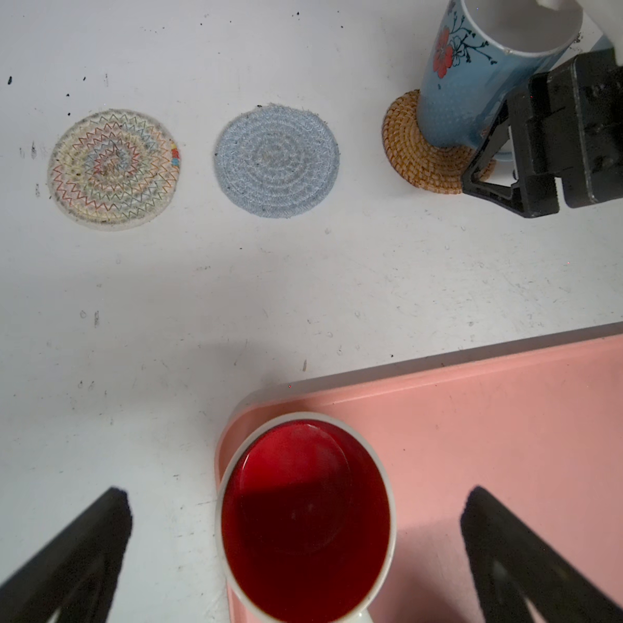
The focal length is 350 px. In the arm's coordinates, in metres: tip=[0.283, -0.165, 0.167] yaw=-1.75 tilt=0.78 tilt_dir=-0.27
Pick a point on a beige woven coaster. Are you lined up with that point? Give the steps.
Beige woven coaster: at (428, 165)
Going straight down, the gripper lands at: (273, 456)
Offset right in the picture ≈ 0.135 m
Offset up in the picture ≈ 0.224 m
Picture right, in the arm's axes = (cos(yaw), sin(yaw)) = (cos(-1.75), sin(-1.75)) = (-0.178, -0.984)
Picture up, in the arm's axes = (-sin(yaw), cos(yaw)) = (0.984, -0.178)
Move = offset right × picture right + offset up × picture up = 0.135 × (-0.178, -0.984) + 0.224 × (0.984, -0.178) = (0.196, -0.173) m
Target = tip + move = (0.283, -0.165) + (0.196, -0.173) = (0.479, -0.338) m
Distance to move = √(0.196² + (-0.173)²) = 0.261 m
Lined up (within 0.02 m)? 0.261 ≥ 0.02, so no
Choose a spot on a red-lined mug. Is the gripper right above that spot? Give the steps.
Red-lined mug: at (303, 507)
Going straight down, the gripper lands at: (273, 456)
Offset right in the picture ≈ 0.020 m
Offset up in the picture ≈ -0.030 m
Picture right, in the arm's axes = (cos(yaw), sin(yaw)) = (cos(-1.75), sin(-1.75)) = (-0.178, -0.984)
Picture up, in the arm's axes = (-sin(yaw), cos(yaw)) = (0.984, -0.178)
Move = offset right × picture right + offset up × picture up = 0.020 × (-0.178, -0.984) + (-0.030) × (0.984, -0.178) = (-0.033, -0.014) m
Target = tip + move = (0.283, -0.165) + (-0.033, -0.014) = (0.250, -0.179) m
Distance to move = √((-0.033)² + (-0.014)²) = 0.036 m
Lined up (within 0.02 m)? 0.036 ≥ 0.02, so no
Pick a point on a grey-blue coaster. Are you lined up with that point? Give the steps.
Grey-blue coaster: at (276, 159)
Going straight down, the gripper lands at: (273, 456)
Offset right in the picture ≈ 0.000 m
Offset up in the picture ≈ 0.223 m
Picture right, in the arm's axes = (cos(yaw), sin(yaw)) = (cos(-1.75), sin(-1.75)) = (-0.178, -0.984)
Picture up, in the arm's axes = (-sin(yaw), cos(yaw)) = (0.984, -0.178)
Move = offset right × picture right + offset up × picture up = 0.000 × (-0.178, -0.984) + 0.223 × (0.984, -0.178) = (0.219, -0.040) m
Target = tip + move = (0.283, -0.165) + (0.219, -0.040) = (0.502, -0.205) m
Distance to move = √(0.219² + (-0.040)²) = 0.223 m
Lined up (within 0.02 m)? 0.223 ≥ 0.02, so no
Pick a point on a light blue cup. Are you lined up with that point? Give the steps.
Light blue cup: at (501, 40)
Going straight down, the gripper lands at: (273, 456)
Offset right in the picture ≈ 0.134 m
Offset up in the picture ≈ 0.229 m
Picture right, in the arm's axes = (cos(yaw), sin(yaw)) = (cos(-1.75), sin(-1.75)) = (-0.178, -0.984)
Picture up, in the arm's axes = (-sin(yaw), cos(yaw)) = (0.984, -0.178)
Move = offset right × picture right + offset up × picture up = 0.134 × (-0.178, -0.984) + 0.229 × (0.984, -0.178) = (0.201, -0.173) m
Target = tip + move = (0.283, -0.165) + (0.201, -0.173) = (0.484, -0.338) m
Distance to move = √(0.201² + (-0.173)²) = 0.265 m
Lined up (within 0.02 m)? 0.265 ≥ 0.02, so no
